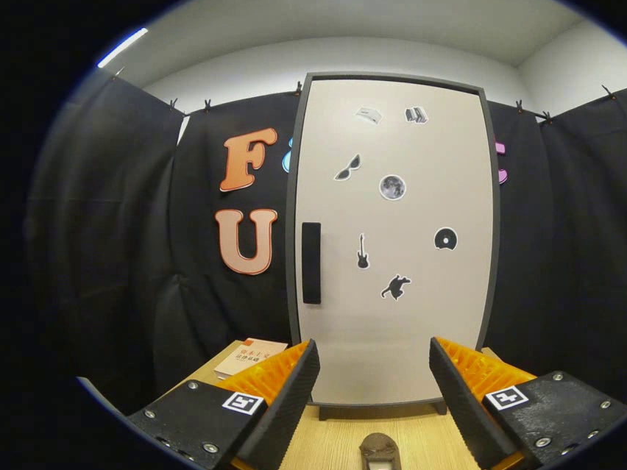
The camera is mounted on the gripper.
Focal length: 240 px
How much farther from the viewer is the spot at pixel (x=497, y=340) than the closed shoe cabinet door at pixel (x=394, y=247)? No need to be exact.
46 centimetres

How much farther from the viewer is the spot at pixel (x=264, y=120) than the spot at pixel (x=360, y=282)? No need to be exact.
62 centimetres

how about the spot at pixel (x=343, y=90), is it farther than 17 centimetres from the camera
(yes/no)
yes

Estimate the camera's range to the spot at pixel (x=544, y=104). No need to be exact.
62 centimetres

